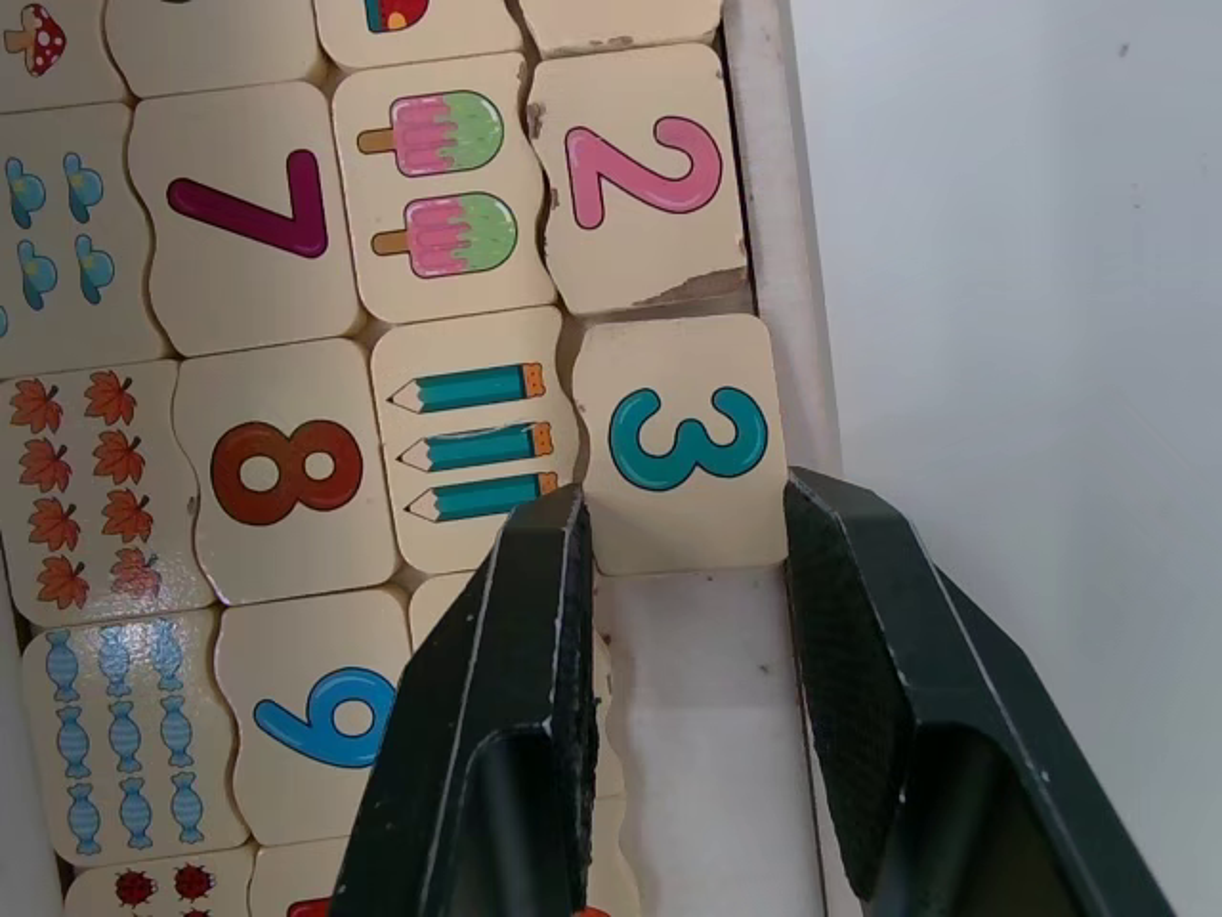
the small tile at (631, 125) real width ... 0.026 m
